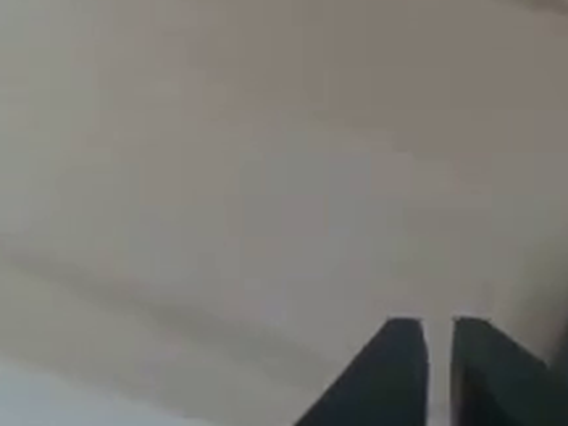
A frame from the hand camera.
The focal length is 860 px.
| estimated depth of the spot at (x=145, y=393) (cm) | 18.5 |
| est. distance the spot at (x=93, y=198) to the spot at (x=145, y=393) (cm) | 4.5 |
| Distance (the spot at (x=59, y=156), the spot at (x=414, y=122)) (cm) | 6.7 |
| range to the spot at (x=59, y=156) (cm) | 16.6 |
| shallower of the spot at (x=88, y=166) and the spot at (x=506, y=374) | spot at (x=506, y=374) |
